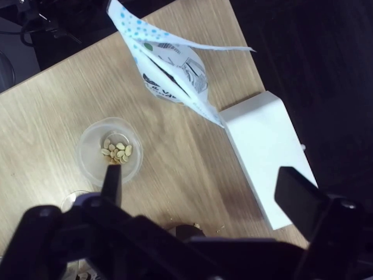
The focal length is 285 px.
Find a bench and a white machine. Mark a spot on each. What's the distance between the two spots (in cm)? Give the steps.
Bench: pixel (16, 132), depth ≈ 46.6 cm
White machine: pixel (266, 155), depth ≈ 38.0 cm
Offset in the image plane ≈ 37.5 cm
Depth offset = 46.6 - 38.0 = 8.6 cm
Straight-line distance = √(offset in the image plane² + depth offset²) = √(37.5² + 8.6²) = 38.5 cm
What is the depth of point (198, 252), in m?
0.078
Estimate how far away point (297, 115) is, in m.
1.151
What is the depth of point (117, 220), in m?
0.100
